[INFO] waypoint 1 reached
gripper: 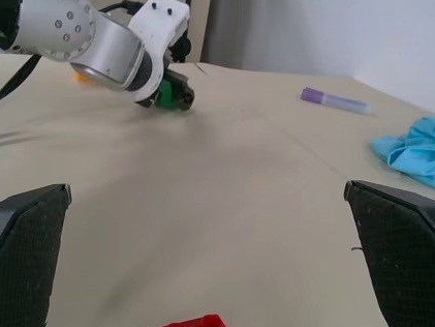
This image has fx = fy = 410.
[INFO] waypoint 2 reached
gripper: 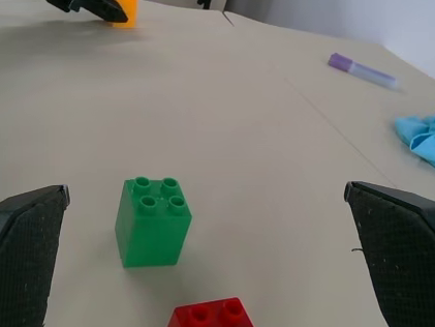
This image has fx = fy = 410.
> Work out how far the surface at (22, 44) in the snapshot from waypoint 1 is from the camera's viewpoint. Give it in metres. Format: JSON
{"estimate_m": 0.301}
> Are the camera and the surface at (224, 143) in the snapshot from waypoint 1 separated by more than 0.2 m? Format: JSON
{"estimate": true}
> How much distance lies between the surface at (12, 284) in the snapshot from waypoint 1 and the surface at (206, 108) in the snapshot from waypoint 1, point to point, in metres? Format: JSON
{"estimate_m": 0.507}
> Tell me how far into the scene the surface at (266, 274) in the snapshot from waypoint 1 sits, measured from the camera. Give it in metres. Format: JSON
{"estimate_m": 0.263}
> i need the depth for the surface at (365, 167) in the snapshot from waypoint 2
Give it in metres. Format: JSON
{"estimate_m": 0.409}
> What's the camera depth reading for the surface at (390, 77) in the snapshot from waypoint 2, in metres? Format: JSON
{"estimate_m": 0.682}
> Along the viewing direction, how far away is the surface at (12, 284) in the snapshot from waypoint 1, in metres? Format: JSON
{"estimate_m": 0.066}
